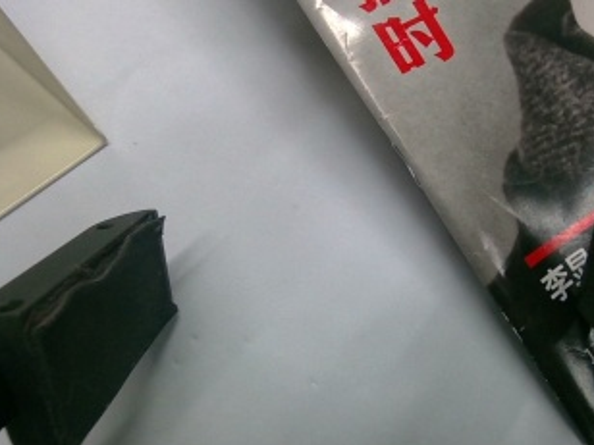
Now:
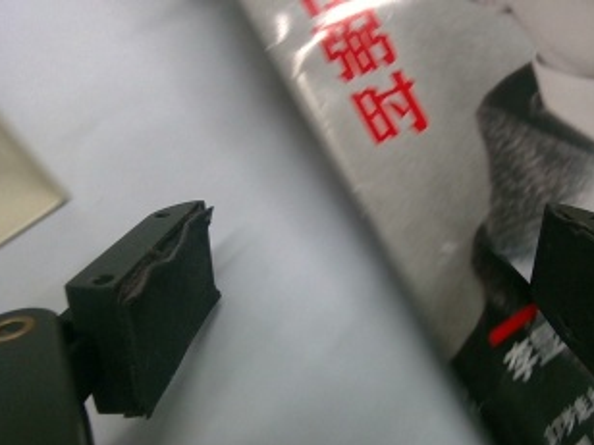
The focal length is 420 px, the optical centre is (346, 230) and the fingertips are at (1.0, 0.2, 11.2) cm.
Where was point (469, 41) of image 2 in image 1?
out of view
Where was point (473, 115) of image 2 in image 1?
[501, 40]
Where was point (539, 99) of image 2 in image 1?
[571, 18]
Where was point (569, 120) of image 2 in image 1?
out of view
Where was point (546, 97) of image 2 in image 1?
[579, 15]
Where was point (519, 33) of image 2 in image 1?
out of view
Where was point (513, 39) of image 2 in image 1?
out of view
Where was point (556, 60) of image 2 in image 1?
out of view
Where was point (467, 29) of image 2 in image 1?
out of view
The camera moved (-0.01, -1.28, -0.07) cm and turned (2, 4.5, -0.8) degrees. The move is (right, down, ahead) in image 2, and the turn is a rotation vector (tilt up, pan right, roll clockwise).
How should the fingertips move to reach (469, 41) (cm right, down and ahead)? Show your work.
Match in image 1: out of view, so can't triangulate
Estimated depth ≈ 11.8 cm
Right of the camera = (x − centre x) × depth / focal length = (469 − 346) × 11.8 / 420 = 3.5 cm
Down from the camera = (y − centre y) × depth / focal length = (41 − 230) × 11.8 / 420 = -5.3 cm
Offset = (right, down, depth) − fingertips = (3.5, -5.3, 11.8) − (1.0, 0.2, 11.2) = (2.5, -5.5, 0.6) cm
Between the fingers? no
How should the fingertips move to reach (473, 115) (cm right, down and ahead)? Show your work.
Match in image 1: (501, 40)
Lens distortion: small
With the camera's turn undone = (501, 40) rotated by (-2, -4.5, 0.8) degrees = (465, 64)
Shift in y = 64 − 115 = -51 px
Pixels from centre = 64 − 230 = -166 px
Depth = (focal length × move down − pixels from centre × move ahead) / shift = (420 × (-1.28) − (-166) × (-0.07)) / (-51) = (-537.6 − 11.62) / (-51) = -549.22 / (-51) = 10.8 cm
Right of the camera = (x − centre x) × depth / focal length = (473 − 346) × 10.8 / 420 = 3.3 cm
Down from the camera = (y − centre y) × depth / focal length = (115 − 230) × 10.8 / 420 = -3.0 cm
Offset = (right, down, depth) − fingertips = (3.3, -3.0, 10.8) − (1.0, 0.2, 11.2) = (2.3, -3.2, -0.4) cm
Between the fingers? no
